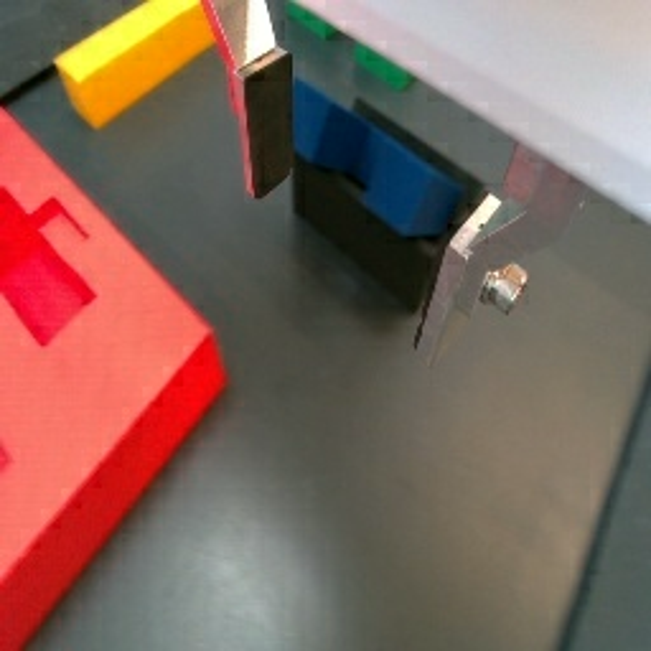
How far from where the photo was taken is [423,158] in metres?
0.311

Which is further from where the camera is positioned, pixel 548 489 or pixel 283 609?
pixel 548 489

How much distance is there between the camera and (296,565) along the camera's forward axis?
220 mm

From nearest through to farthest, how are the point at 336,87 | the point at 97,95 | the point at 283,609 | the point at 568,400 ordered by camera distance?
the point at 283,609, the point at 568,400, the point at 97,95, the point at 336,87

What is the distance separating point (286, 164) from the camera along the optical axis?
16.7 cm

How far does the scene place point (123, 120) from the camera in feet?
1.204

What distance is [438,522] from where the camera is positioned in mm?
231

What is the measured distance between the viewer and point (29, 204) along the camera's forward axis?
0.250 metres

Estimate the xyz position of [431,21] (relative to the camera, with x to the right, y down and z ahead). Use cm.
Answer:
(1.9, -3.9, 6.7)

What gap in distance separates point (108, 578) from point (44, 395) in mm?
82

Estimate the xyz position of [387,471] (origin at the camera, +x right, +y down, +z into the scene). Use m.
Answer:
(0.043, 0.066, 0.242)

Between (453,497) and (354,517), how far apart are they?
0.061 meters

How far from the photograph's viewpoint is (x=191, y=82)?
39.3 cm

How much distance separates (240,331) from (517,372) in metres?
0.193

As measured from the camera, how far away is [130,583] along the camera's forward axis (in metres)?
0.214

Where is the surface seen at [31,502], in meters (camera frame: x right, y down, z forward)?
(-0.129, 0.059, 0.178)

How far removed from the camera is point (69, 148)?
35.0 centimetres

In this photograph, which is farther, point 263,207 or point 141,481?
point 263,207

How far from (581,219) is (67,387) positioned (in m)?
0.384

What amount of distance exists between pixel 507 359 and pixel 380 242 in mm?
108

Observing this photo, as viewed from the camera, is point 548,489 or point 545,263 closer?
point 548,489

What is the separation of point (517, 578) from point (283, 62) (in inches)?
9.02

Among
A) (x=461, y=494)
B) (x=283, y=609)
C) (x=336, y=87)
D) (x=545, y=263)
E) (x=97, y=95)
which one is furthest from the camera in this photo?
(x=336, y=87)
